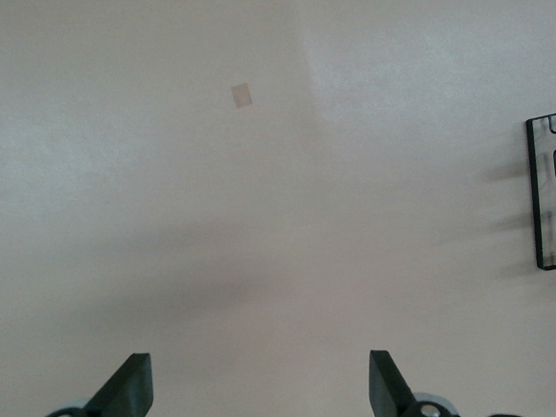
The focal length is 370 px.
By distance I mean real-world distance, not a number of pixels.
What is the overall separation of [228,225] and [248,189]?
2.43 inches

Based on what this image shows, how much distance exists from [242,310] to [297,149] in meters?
0.26

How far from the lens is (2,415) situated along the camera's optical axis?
24.07 inches

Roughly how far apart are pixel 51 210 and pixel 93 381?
0.935 feet

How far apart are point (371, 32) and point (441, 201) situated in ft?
0.84

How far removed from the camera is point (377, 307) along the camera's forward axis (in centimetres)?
56.5

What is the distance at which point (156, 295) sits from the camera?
1.878 feet

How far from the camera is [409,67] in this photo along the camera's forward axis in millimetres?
510

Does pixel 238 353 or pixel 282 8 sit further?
pixel 238 353

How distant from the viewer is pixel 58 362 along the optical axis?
1.950ft

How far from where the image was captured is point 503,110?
0.52 meters

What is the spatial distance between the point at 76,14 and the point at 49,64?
77 mm

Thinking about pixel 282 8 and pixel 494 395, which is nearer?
pixel 282 8

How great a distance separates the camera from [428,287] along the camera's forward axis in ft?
1.83

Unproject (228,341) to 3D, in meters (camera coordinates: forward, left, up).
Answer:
(0.580, 0.078, -0.211)

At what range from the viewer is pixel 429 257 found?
1.805 feet

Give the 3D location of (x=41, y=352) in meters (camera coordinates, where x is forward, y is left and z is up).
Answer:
(0.593, 0.382, -0.233)

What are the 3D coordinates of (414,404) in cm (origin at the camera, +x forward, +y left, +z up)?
(10.8, -4.1, -5.9)

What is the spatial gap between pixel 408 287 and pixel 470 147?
0.738 ft

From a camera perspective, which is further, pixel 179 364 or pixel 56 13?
pixel 179 364

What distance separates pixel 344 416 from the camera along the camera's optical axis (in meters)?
0.59
